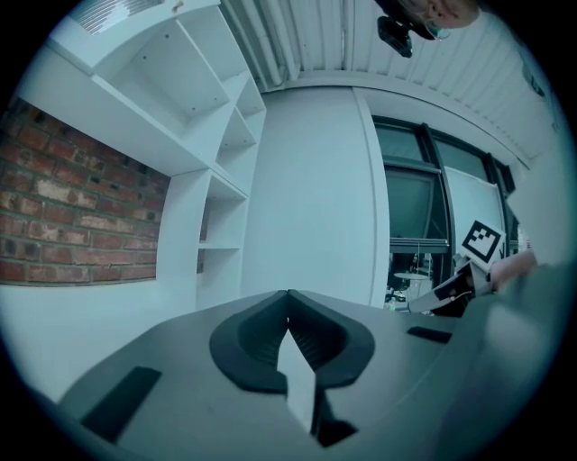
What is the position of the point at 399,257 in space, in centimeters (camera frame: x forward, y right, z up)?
(157.2, 158.1, -43.1)

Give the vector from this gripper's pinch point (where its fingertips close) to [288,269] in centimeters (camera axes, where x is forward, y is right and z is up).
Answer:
(72.9, -0.5, -21.5)

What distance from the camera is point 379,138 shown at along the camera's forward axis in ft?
4.36

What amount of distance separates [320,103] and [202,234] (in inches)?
59.61

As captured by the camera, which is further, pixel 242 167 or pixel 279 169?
pixel 279 169

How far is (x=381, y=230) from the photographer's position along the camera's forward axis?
782mm

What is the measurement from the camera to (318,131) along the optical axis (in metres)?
0.97

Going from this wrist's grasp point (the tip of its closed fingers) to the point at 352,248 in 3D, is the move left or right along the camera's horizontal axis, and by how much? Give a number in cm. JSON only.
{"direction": "right", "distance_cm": 39.7}

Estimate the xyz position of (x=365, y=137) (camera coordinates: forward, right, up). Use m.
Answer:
(0.899, 0.636, 0.738)

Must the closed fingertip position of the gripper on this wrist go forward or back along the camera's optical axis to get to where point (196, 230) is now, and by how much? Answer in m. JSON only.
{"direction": "forward", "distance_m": 0.262}

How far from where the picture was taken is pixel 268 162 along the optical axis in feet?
3.24

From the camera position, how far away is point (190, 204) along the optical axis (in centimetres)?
39.0

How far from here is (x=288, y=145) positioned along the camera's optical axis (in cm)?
98.8

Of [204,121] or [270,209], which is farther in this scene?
[270,209]

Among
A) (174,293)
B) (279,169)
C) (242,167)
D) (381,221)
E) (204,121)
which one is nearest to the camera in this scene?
(174,293)

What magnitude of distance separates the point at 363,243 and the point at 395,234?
0.78 m

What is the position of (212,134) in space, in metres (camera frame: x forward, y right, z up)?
(0.408, -0.278, 0.345)

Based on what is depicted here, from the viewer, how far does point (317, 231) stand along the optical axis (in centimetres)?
84.7

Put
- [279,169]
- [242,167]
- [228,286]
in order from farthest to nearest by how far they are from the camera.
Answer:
[279,169], [242,167], [228,286]

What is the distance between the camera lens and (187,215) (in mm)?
385

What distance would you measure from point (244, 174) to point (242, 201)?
15.3cm

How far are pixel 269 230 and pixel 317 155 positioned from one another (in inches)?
25.93

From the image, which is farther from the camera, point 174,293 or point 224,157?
point 224,157

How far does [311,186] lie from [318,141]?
409 mm

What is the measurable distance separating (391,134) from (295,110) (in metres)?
1.31

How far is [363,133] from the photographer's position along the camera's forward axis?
2.981 feet

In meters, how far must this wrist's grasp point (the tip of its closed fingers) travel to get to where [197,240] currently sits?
0.39
